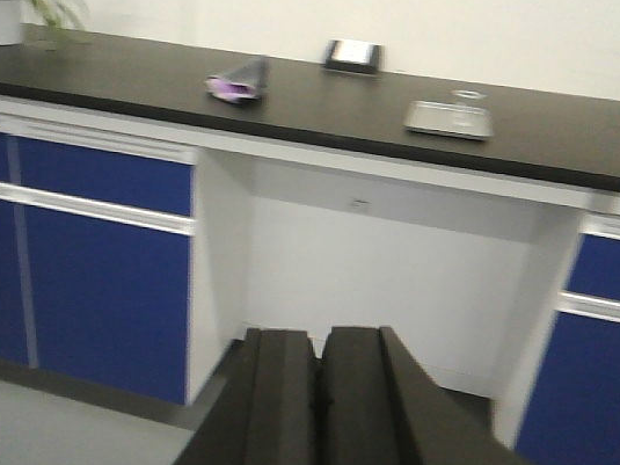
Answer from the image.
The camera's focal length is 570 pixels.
Taking 2.6 m as the threshold, is the spot at pixel (217, 235) beyond it from the camera? Write 1 for yes and 0 for no. Answer: 0
Taking 0.6 m as the threshold, is the spot at pixel (365, 187) beyond it from the camera? Write 1 for yes and 0 for no. Answer: 1
Taking 0.6 m as the threshold, is the spot at pixel (141, 201) beyond it from the camera? Write 1 for yes and 0 for no. Answer: 1
Taking 2.8 m as the threshold, is the spot at pixel (369, 189) beyond it from the camera? Write 1 for yes and 0 for no. Answer: 0
Taking 0.74 m as the threshold, is the spot at pixel (603, 44) beyond it from the camera? Write 1 for yes and 0 for no. Answer: 1
Taking 0.7 m as the threshold, is the spot at pixel (449, 384) beyond it from the camera? Write 1 for yes and 0 for no. Answer: 1
Tell me how far into the scene the spot at pixel (255, 380) sits, measured from the camera. Answer: 0.10 m
How far is the spot at pixel (141, 201) from the spot at pixel (217, 235)? Answer: 0.20 m
